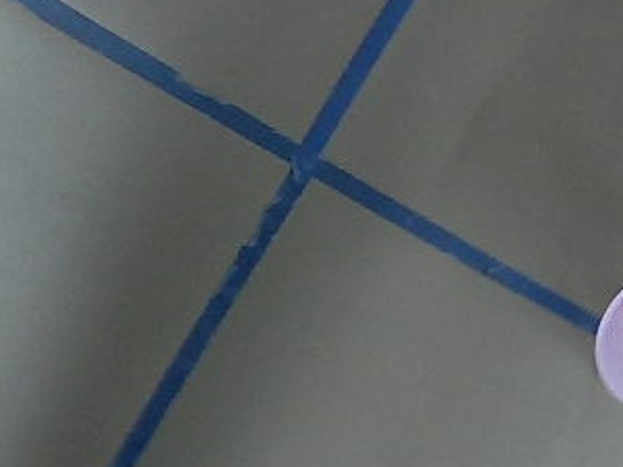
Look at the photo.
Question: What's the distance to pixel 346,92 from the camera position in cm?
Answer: 42.6

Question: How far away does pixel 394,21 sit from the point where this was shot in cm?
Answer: 42.0

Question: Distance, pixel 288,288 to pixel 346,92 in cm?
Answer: 9.4

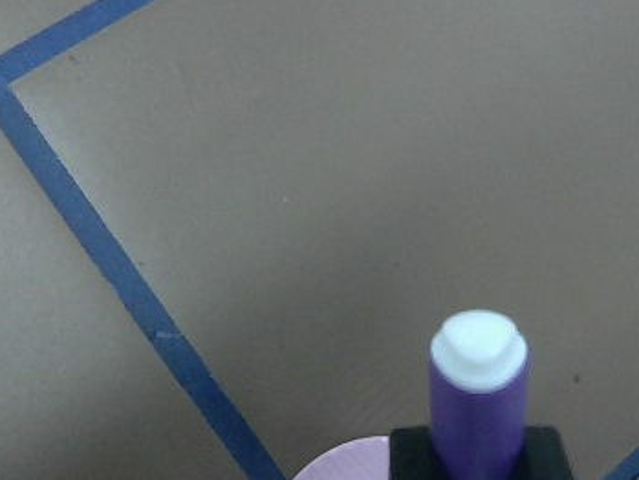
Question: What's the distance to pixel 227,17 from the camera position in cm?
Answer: 30.8

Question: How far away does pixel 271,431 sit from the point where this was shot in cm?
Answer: 29.7

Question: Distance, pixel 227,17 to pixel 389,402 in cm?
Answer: 14.9

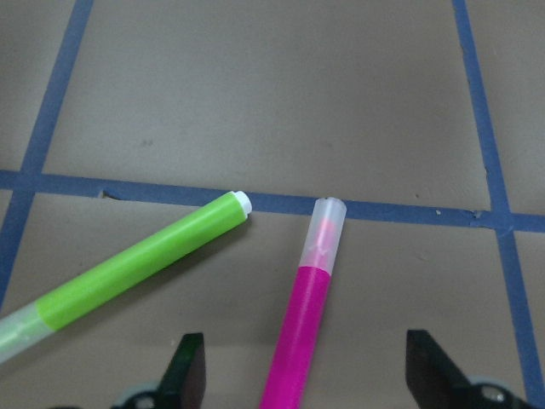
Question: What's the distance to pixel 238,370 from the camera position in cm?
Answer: 16.9

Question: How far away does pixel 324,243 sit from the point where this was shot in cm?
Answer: 18.2

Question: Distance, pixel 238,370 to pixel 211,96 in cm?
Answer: 14.2

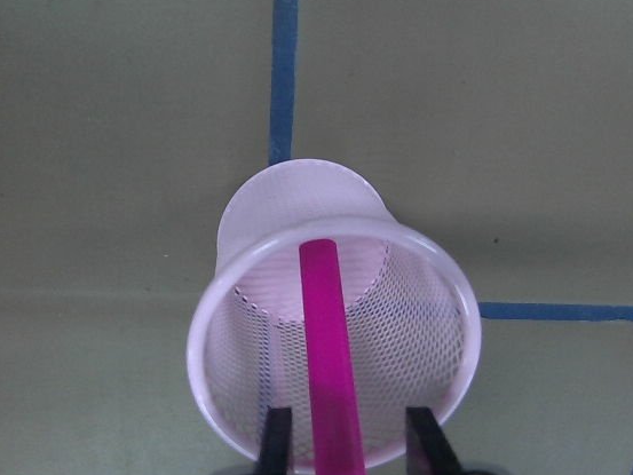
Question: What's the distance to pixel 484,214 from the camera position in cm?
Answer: 25.8

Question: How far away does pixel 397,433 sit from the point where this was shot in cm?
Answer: 17.9

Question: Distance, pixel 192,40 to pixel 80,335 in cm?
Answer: 14.7

